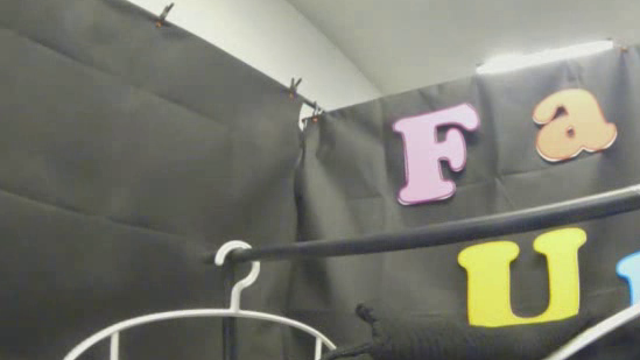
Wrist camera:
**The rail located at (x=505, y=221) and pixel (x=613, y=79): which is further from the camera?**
pixel (x=613, y=79)

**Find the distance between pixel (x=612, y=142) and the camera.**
78.1cm

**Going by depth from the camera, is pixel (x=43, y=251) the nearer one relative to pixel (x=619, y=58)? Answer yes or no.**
yes

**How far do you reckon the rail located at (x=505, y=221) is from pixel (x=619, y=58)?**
107.6cm

